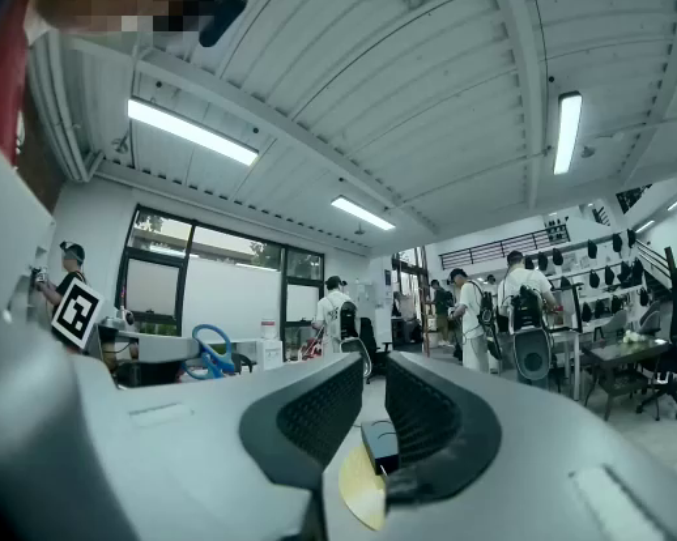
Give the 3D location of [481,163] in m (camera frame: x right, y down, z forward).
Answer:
(1.651, -1.255, 1.742)

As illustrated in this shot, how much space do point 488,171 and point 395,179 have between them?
1165 millimetres

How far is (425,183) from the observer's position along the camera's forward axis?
2266 mm

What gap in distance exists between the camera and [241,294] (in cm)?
317.2

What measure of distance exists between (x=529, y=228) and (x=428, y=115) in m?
4.976

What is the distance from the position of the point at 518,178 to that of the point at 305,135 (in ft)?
8.951

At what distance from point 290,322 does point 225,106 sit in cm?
327.6

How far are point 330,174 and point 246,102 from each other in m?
1.210

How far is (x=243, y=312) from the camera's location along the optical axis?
3.158m

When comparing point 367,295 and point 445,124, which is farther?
point 367,295

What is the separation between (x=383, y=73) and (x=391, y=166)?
1.081m

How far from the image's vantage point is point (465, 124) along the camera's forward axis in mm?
1294

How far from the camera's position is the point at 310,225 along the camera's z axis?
364.2cm

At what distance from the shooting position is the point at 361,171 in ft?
6.819

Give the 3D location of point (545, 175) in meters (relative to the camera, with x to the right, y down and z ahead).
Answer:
(2.773, -1.271, 1.607)

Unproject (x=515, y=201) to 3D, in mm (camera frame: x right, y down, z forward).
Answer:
(2879, -1108, 2332)

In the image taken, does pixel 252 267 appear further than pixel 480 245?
No

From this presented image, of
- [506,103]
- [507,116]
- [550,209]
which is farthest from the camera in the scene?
[550,209]

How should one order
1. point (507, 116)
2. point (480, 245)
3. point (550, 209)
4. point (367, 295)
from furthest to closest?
point (480, 245), point (367, 295), point (550, 209), point (507, 116)

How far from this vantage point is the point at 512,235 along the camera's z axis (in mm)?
4067

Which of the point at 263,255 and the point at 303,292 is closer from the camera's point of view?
the point at 263,255

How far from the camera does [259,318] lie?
3312 millimetres

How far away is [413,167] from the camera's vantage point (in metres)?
1.996
